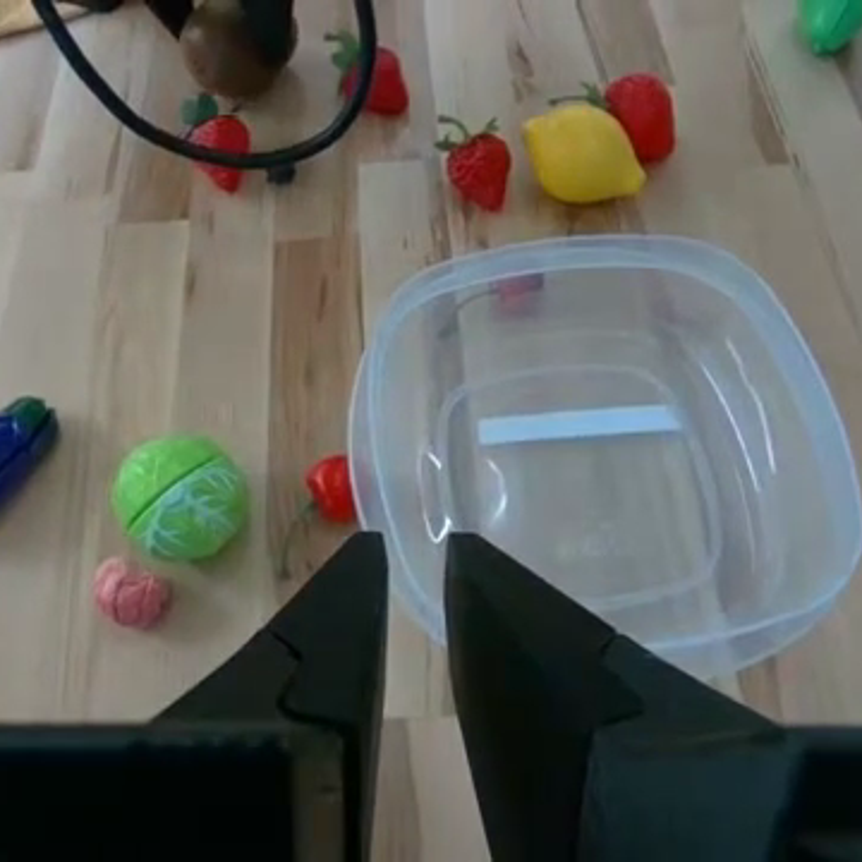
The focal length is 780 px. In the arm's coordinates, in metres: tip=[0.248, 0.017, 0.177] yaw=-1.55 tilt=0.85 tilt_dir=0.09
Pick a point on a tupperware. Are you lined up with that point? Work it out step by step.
Tupperware: at (599, 422)
Where the gripper would land if it went straight down: (432, 747)
Gap right in the picture ≈ 0.076 m
Gap up in the picture ≈ 0.127 m
Picture right, in the arm's axes = (cos(yaw), sin(yaw)) = (cos(-1.55), sin(-1.55)) = (0.021, -1.000)
Picture up, in the arm's axes = (-sin(yaw), cos(yaw)) = (1.000, 0.021)
Move = gap right × picture right + gap up × picture up = 0.076 × (0.021, -1.000) + 0.127 × (1.000, 0.021) = (0.129, -0.073) m
Goal = tip + move = (0.248, 0.017) + (0.129, -0.073) = (0.377, -0.056) m
Distance to move = √(0.129² + (-0.073)²) = 0.148 m
Lined up (within 0.02 m)? 0.148 ≥ 0.02, so no
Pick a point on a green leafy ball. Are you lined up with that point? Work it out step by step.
Green leafy ball: at (178, 487)
Where the gripper would land if it went straight down: (432, 747)
Gap right in the picture ≈ -0.091 m
Gap up in the picture ≈ 0.087 m
Picture right, in the arm's axes = (cos(yaw), sin(yaw)) = (cos(-1.55), sin(-1.55)) = (0.021, -1.000)
Picture up, in the arm's axes = (-sin(yaw), cos(yaw)) = (1.000, 0.021)
Move = gap right × picture right + gap up × picture up = -0.091 × (0.021, -1.000) + 0.087 × (1.000, 0.021) = (0.085, 0.093) m
Goal = tip + move = (0.248, 0.017) + (0.085, 0.093) = (0.333, 0.110) m
Distance to move = √(0.085² + 0.093²) = 0.126 m
Lined up (within 0.02 m)? 0.126 ≥ 0.02, so no
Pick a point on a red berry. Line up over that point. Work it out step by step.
Red berry: at (635, 94)
Where the gripper would land if it went straight down: (432, 747)
Gap right in the picture ≈ 0.112 m
Gap up in the picture ≈ 0.292 m
Picture right, in the arm's axes = (cos(yaw), sin(yaw)) = (cos(-1.55), sin(-1.55)) = (0.021, -1.000)
Picture up, in the arm's axes = (-sin(yaw), cos(yaw)) = (1.000, 0.021)
Move = gap right × picture right + gap up × picture up = 0.112 × (0.021, -1.000) + 0.292 × (1.000, 0.021) = (0.294, -0.106) m
Goal = tip + move = (0.248, 0.017) + (0.294, -0.106) = (0.542, -0.089) m
Distance to move = √(0.294² + (-0.106)²) = 0.313 m
Lined up already (within 0.02 m)? 0.313 ≥ 0.02, so no
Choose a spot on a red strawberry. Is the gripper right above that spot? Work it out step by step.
Red strawberry: at (477, 154)
Where the gripper would land if it went straight down: (432, 747)
Gap right in the picture ≈ 0.033 m
Gap up in the picture ≈ 0.263 m
Picture right, in the arm's axes = (cos(yaw), sin(yaw)) = (cos(-1.55), sin(-1.55)) = (0.021, -1.000)
Picture up, in the arm's axes = (-sin(yaw), cos(yaw)) = (1.000, 0.021)
Move = gap right × picture right + gap up × picture up = 0.033 × (0.021, -1.000) + 0.263 × (1.000, 0.021) = (0.264, -0.027) m
Goal = tip + move = (0.248, 0.017) + (0.264, -0.027) = (0.512, -0.010) m
Distance to move = √(0.264² + (-0.027)²) = 0.265 m
Lined up (within 0.02 m)? 0.265 ≥ 0.02, so no
